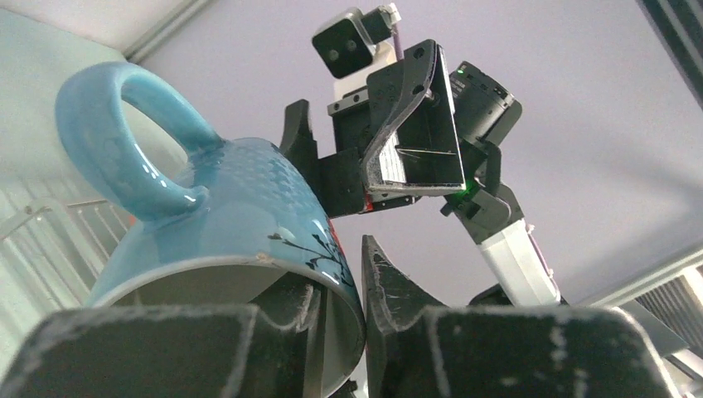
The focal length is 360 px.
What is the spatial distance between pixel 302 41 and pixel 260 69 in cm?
11.1

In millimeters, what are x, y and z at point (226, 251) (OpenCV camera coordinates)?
(-30, 12, 83)

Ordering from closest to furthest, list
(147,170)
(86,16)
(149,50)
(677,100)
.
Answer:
(147,170) → (86,16) → (677,100) → (149,50)

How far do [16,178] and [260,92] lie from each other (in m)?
0.479

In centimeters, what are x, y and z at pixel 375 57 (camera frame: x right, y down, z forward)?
(1.8, -11.4, 28.4)

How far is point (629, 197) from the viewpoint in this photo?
73.6cm

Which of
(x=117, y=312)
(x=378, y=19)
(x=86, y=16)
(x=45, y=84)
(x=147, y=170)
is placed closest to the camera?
(x=117, y=312)

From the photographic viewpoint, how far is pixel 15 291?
1.143ft

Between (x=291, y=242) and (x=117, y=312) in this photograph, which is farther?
(x=291, y=242)

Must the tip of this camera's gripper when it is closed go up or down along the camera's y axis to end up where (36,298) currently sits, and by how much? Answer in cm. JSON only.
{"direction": "down", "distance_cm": 8.2}

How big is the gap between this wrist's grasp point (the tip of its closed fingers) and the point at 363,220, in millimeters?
664

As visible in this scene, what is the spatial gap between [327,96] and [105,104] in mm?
734

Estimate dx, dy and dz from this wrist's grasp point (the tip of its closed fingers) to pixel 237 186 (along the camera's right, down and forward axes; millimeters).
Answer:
(-33, -22, -44)

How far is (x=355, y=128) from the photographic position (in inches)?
11.33

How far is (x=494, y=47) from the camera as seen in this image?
28.59 inches

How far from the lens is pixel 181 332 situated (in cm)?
3.3

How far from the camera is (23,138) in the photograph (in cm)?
45.1

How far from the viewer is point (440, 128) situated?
22.3 cm

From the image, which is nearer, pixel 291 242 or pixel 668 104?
pixel 291 242

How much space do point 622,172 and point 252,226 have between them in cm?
86.7

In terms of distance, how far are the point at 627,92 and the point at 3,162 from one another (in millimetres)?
1018

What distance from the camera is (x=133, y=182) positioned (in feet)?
0.272

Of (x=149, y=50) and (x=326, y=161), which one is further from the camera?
(x=149, y=50)

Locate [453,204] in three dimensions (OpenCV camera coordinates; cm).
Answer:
(9.9, 0.4, 35.1)

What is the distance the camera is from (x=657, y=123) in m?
0.709

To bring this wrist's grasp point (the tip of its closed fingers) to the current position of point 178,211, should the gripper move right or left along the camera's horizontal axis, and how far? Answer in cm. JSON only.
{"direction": "left", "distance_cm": 4.4}

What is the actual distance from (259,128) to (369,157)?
0.689 meters
